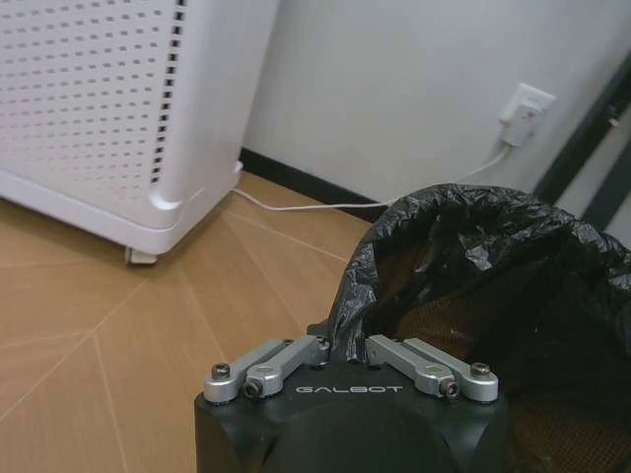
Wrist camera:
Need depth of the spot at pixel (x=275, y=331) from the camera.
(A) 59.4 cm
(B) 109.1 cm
(A) 59.4 cm

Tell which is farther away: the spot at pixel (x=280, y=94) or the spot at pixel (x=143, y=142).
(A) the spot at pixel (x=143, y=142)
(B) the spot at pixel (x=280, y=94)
(B) the spot at pixel (x=280, y=94)

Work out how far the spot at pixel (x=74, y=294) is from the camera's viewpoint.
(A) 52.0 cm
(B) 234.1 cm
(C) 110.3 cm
(A) 52.0 cm

